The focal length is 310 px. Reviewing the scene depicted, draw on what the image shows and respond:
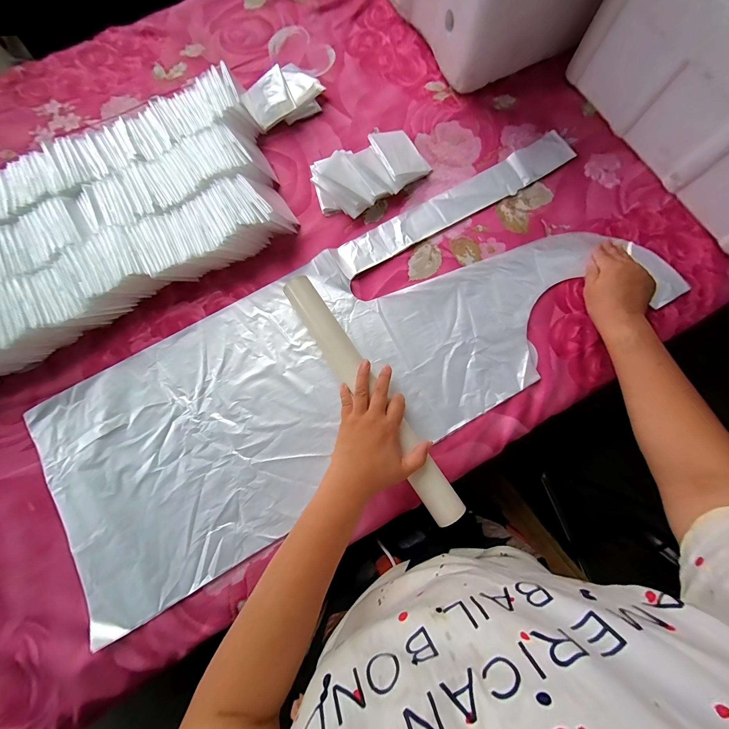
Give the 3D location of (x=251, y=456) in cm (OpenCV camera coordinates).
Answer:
(-14.9, 12.0, 40.5)

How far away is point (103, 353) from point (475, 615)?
52.5 centimetres

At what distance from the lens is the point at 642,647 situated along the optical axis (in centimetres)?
18.0

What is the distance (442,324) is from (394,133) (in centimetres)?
30.6

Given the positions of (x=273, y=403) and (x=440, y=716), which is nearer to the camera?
(x=440, y=716)

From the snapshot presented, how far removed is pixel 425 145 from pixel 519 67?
0.20 m

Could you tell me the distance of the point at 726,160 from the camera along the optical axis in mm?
392

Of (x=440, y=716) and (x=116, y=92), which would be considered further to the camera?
(x=116, y=92)

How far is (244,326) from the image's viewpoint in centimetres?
44.1

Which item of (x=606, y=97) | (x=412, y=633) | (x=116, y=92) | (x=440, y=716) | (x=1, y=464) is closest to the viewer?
(x=440, y=716)

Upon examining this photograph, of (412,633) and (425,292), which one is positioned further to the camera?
(425,292)

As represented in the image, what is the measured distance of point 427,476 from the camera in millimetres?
371

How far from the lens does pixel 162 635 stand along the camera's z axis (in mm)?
364

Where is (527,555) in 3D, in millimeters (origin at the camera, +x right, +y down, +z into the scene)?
(211, 247, 400)

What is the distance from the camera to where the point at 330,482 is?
0.32 m

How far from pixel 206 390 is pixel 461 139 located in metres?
0.55

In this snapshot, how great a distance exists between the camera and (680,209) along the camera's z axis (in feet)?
1.50

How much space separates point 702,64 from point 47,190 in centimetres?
85.5

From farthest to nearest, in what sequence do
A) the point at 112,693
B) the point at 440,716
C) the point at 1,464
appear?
1. the point at 1,464
2. the point at 112,693
3. the point at 440,716

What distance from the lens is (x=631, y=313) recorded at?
379 millimetres

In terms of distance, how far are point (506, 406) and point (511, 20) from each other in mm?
537

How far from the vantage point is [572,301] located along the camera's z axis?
44.0 centimetres

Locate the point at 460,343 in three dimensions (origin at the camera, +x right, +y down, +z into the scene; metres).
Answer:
(0.133, -0.029, 0.431)
